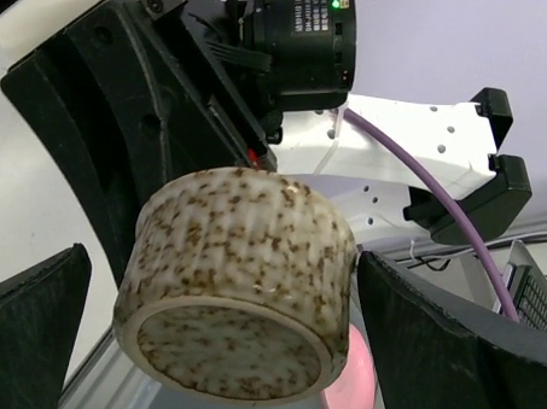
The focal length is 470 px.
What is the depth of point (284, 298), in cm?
11.6
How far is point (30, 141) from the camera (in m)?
0.531
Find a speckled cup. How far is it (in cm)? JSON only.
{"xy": [231, 310], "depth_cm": 12.0}
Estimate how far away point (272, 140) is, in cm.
30.9
